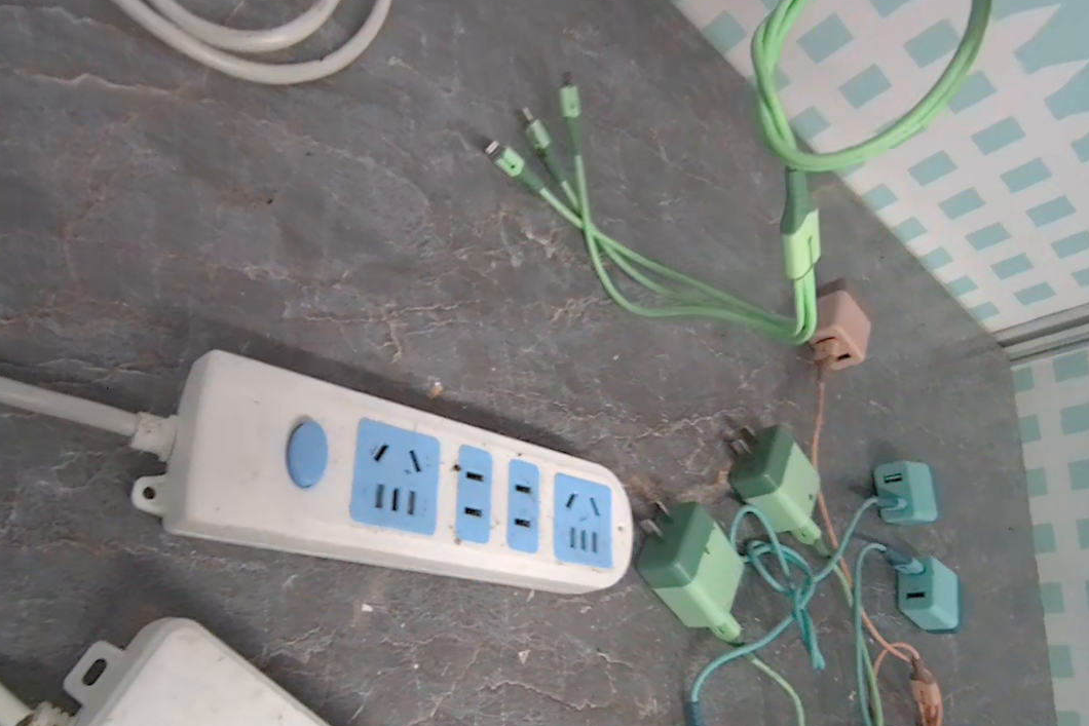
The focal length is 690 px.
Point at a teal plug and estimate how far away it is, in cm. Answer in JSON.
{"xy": [906, 488], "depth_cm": 49.6}
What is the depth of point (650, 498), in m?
0.362
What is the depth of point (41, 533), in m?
0.201
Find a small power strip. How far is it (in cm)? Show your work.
Pixel: (310, 466)
Opposite edges: (369, 563), (415, 410)
Size in pixels = sqrt((415 - 369)**2 + (563 - 410)**2) = 160 px
Physical size ~ 5.3 cm
Depth = focal length * physical size / size in pixels = 690 * 5.3 / 160 = 22.9 cm
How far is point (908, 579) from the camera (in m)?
0.500
